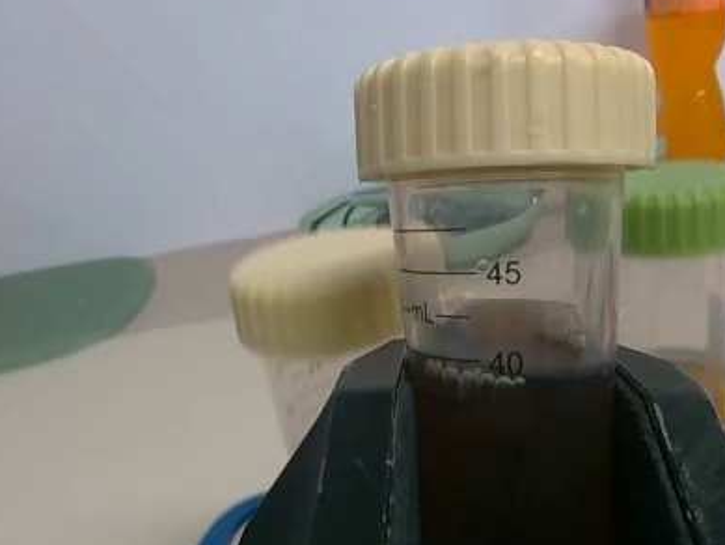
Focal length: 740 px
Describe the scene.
A dark gripper holds a clear graduated tube with a ribbed cream cap and dark contents. Behind it are another cream-capped container, a green-capped one and an orange bottle. They are in front of a pale wall, with a light surface to the left.
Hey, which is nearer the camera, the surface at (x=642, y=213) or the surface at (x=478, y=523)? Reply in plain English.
That's the surface at (x=478, y=523).
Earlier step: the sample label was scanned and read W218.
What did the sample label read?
W218
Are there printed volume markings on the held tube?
Yes, in mL
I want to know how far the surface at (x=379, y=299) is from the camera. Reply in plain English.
Around 11.9 cm.
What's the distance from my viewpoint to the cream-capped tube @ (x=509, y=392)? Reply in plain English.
I'd estimate 7.6 cm.
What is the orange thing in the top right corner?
An orange bottle, partly visible
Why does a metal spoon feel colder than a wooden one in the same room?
Metal conducts heat away from your hand faster than wood does.
